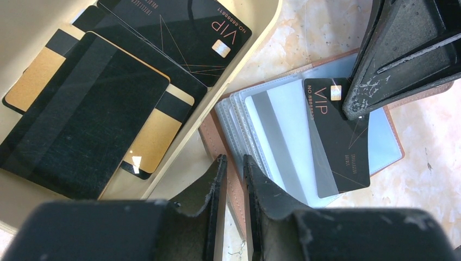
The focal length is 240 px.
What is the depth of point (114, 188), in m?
0.139
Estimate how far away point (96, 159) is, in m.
0.130
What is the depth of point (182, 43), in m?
0.151
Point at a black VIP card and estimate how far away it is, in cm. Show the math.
Position in the image: (338, 134)
Edges: (333, 78), (348, 190)
Size in pixels = sqrt((348 - 333)**2 + (190 - 78)**2) = 113 px
True size ~ 8.3 cm
Depth = focal length * true size / size in pixels = 240 * 8.3 / 113 = 17.6 cm
